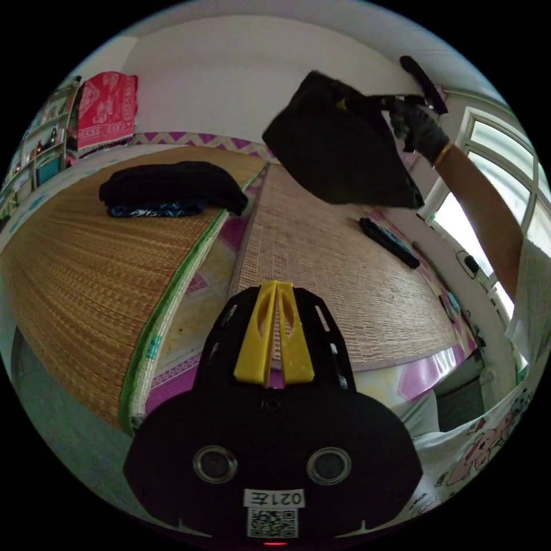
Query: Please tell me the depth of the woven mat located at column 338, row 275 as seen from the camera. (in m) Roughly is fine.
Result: 0.47
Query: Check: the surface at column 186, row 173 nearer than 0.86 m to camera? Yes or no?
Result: Yes.
